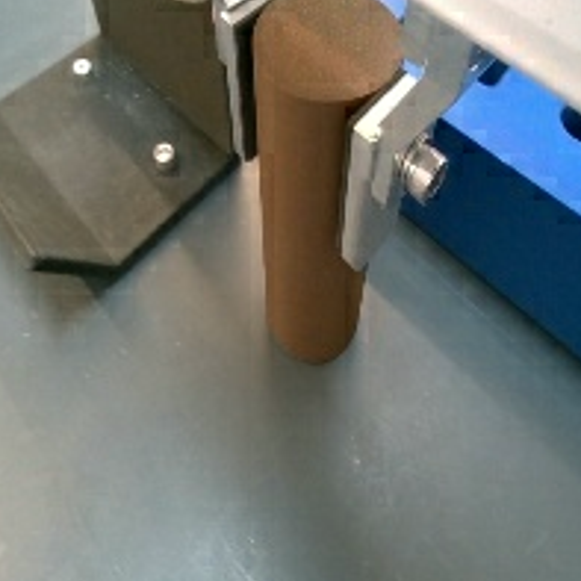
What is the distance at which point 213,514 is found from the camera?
0.544ft

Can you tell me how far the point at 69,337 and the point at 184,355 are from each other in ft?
0.165

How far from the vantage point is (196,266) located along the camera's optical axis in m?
0.211

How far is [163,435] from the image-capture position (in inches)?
7.02

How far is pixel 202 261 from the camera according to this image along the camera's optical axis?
0.698 feet

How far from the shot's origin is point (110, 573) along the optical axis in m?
0.158

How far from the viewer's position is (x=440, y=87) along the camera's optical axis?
3.85 inches

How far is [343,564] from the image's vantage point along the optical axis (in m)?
0.159

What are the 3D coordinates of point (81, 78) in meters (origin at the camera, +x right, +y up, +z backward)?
(-0.117, 0.089, -0.252)

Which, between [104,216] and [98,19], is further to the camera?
[98,19]

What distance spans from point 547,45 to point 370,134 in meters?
0.044

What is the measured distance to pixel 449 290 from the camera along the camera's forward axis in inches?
8.11

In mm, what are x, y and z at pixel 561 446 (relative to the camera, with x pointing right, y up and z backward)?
(104, -45, -176)

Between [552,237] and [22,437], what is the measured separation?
0.210m

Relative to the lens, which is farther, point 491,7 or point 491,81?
point 491,81

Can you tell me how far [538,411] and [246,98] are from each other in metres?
0.144

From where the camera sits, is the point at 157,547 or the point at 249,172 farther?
the point at 249,172
